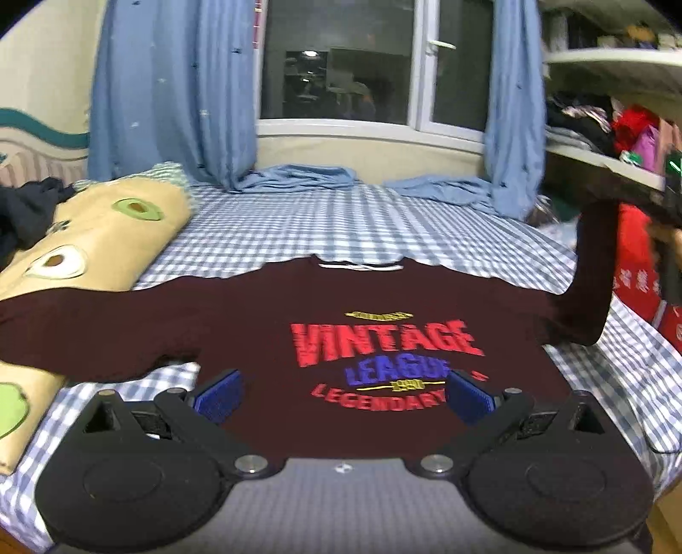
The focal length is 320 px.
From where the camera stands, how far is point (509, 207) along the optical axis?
114.5 cm

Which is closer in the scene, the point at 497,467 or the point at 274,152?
the point at 497,467

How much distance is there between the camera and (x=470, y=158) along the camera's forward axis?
1.38 meters

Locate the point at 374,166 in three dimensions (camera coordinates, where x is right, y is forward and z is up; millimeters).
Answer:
(149, 1431, 622)

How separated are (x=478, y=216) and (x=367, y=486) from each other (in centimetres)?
111.4

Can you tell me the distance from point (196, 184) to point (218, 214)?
0.56 m

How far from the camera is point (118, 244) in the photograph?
51.2 centimetres

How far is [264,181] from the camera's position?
1.29 m

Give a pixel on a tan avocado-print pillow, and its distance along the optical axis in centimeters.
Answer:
(97,238), 48.1 centimeters

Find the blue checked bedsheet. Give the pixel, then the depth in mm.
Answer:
(298, 225), 811 mm

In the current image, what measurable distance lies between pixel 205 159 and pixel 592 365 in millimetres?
1508

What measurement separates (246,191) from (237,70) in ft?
1.80

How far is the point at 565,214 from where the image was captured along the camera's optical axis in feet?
3.46

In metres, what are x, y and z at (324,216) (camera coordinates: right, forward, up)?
(-0.053, 0.894, 0.229)

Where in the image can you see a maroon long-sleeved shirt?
(255,324)

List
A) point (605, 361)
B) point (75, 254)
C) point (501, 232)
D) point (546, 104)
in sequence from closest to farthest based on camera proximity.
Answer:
point (605, 361)
point (75, 254)
point (501, 232)
point (546, 104)

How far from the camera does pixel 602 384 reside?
31.5cm

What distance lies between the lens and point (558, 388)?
0.31m

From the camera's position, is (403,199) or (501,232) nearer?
(501,232)

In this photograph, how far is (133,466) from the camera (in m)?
0.05
